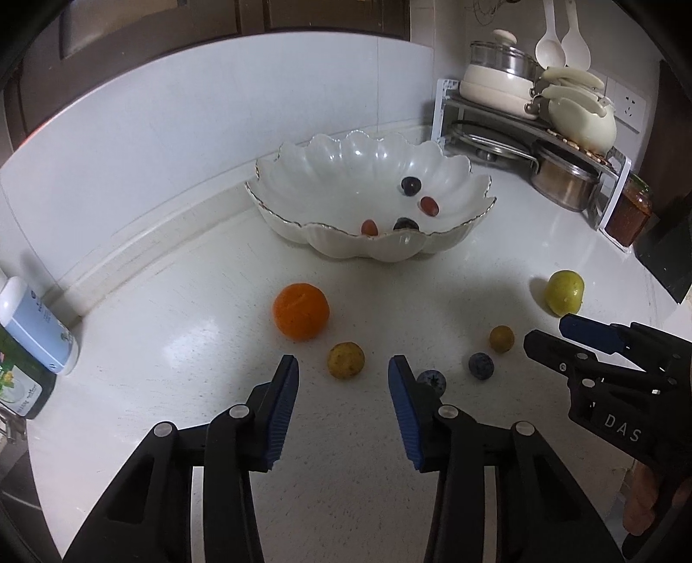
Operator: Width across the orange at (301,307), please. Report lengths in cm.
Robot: approximately 4.4 centimeters
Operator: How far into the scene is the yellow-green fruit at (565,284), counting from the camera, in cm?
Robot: approximately 19.0 centimeters
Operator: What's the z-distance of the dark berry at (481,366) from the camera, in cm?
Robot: approximately 17.6 centimeters
